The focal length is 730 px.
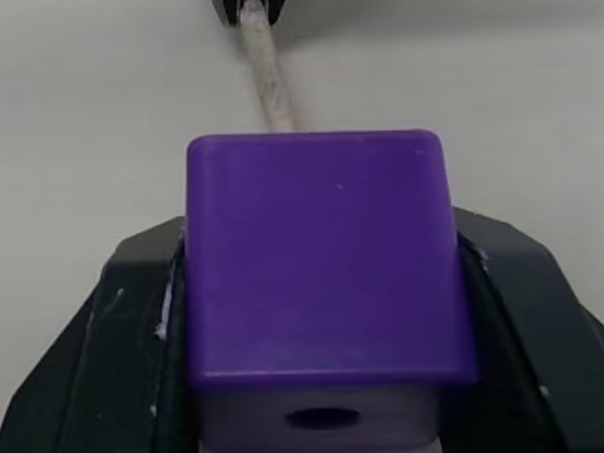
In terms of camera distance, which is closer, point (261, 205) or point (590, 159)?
point (261, 205)

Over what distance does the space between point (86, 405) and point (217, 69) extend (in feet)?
0.277

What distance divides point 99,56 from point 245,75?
28 millimetres

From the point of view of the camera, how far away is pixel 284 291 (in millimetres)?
75

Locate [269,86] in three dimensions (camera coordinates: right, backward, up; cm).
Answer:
(-0.6, -12.4, 2.4)

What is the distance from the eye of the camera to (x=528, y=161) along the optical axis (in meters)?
0.127

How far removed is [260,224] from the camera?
0.078 meters

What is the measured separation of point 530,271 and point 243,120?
64mm

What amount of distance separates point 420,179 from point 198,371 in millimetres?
32

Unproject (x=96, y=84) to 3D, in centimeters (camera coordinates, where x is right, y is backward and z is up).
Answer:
(-3.8, -13.1, 2.6)

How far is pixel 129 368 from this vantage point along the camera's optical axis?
0.065 metres

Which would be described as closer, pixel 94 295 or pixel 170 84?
pixel 94 295

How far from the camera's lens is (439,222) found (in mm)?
80

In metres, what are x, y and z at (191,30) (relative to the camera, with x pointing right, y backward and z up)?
(-0.022, -0.139, 0.038)

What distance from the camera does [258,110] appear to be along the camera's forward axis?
5.01 inches

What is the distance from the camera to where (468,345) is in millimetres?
74

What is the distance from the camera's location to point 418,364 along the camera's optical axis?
2.84 inches

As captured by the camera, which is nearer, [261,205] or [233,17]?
[261,205]

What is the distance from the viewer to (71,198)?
117 millimetres

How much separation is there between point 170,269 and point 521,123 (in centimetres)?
8.0

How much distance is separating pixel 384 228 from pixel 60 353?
0.115ft
